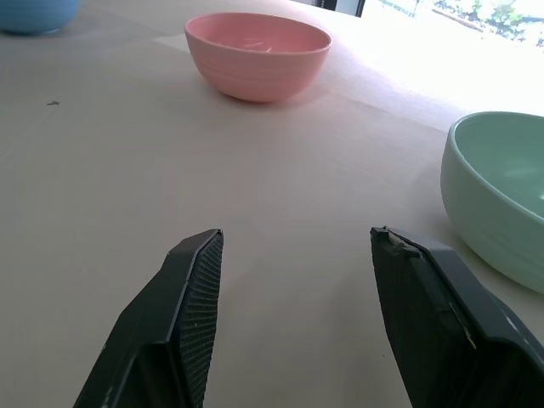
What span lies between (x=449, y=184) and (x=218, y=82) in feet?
0.661

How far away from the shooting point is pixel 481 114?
209 millimetres

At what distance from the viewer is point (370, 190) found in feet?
0.735

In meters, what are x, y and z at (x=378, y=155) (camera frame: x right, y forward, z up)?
(0.086, 0.261, 0.039)

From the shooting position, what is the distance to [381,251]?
92 mm

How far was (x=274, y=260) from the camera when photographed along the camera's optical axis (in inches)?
6.05

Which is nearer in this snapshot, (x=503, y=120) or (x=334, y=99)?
(x=503, y=120)

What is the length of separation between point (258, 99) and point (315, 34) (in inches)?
3.66

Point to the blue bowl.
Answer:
(33, 13)

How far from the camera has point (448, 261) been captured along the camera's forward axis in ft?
0.231

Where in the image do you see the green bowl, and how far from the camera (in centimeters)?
[501, 195], 13.9 centimeters

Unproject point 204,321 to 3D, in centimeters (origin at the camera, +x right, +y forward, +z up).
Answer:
(-1.4, 7.5, -2.6)

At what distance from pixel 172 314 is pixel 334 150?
0.218 metres

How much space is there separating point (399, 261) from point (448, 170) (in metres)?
0.113

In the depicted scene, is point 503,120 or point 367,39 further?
point 367,39

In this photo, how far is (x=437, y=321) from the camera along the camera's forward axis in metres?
0.062

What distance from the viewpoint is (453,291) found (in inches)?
2.50

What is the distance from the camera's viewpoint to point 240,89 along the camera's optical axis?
286mm

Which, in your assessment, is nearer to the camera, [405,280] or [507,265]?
[405,280]
